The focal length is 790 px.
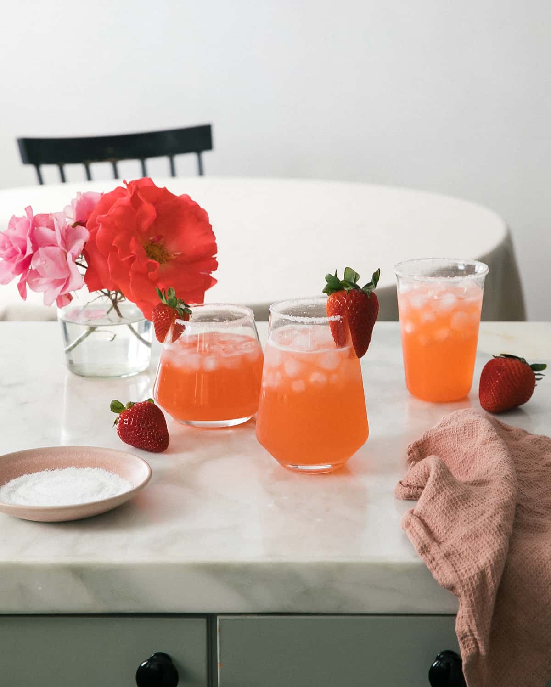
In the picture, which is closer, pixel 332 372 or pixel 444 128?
pixel 332 372

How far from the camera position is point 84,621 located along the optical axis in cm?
64

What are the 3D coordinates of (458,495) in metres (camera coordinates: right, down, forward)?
(0.15, 0.12, 0.63)

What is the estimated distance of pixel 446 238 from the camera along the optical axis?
1674mm

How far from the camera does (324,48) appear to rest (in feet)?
10.8

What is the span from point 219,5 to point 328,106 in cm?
60

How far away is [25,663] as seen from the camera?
0.66 m

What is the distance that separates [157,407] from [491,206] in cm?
299

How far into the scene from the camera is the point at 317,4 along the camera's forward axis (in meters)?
3.21

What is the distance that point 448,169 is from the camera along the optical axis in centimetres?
344

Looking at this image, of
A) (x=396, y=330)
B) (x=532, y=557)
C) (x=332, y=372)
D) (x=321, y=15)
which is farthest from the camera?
(x=321, y=15)

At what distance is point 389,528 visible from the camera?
652 millimetres

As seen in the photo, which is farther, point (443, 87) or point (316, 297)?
point (443, 87)

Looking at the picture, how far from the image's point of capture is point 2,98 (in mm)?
3414

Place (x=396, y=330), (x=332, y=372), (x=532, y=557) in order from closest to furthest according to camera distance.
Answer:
(x=532, y=557) < (x=332, y=372) < (x=396, y=330)

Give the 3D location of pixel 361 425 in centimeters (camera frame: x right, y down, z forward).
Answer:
(8, 8, 75)

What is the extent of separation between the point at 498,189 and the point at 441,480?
9.97 feet

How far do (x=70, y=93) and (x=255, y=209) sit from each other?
181cm

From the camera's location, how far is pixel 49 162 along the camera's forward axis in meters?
2.41

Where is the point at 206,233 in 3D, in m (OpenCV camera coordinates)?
(-0.08, -0.12, 0.88)

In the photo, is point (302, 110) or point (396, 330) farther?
point (302, 110)

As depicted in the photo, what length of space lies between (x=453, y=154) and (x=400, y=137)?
0.80 feet

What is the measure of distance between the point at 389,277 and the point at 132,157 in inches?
53.6
